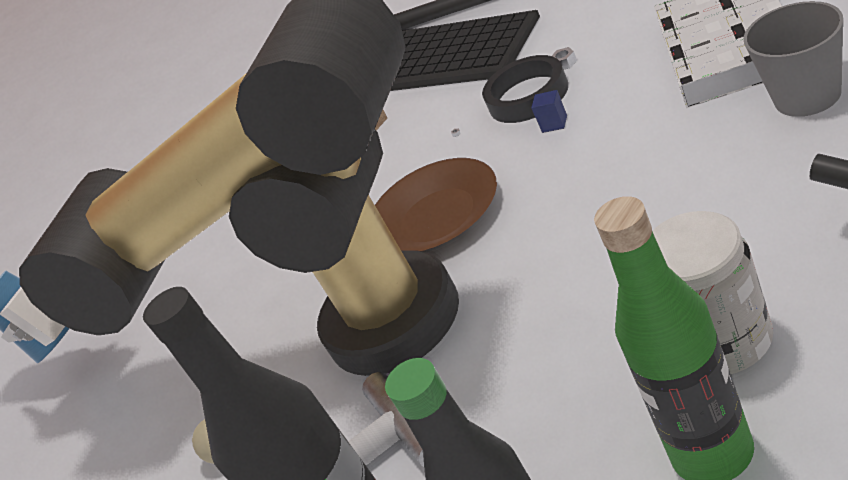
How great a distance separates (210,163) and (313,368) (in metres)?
0.26

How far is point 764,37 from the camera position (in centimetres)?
95.9

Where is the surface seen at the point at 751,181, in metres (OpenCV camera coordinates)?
(0.296, -0.053, 0.909)

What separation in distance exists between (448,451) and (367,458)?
0.902ft

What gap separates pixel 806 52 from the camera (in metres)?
0.89

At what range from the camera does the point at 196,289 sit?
1.16m

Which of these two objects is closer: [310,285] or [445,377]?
[445,377]

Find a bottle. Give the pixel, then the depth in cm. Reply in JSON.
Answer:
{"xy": [673, 351], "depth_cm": 61.5}

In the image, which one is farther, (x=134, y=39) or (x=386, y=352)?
(x=134, y=39)

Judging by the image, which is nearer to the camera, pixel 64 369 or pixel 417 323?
pixel 417 323

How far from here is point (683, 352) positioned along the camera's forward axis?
61.7cm

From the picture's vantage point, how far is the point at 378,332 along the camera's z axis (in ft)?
2.99

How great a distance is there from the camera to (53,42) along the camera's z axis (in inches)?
82.23

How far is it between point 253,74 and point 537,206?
38.2 cm

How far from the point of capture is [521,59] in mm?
1192

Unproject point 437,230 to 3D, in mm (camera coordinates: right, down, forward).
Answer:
(14, -10, 1043)

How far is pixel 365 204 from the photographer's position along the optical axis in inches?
34.08

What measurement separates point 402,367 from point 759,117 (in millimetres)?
561
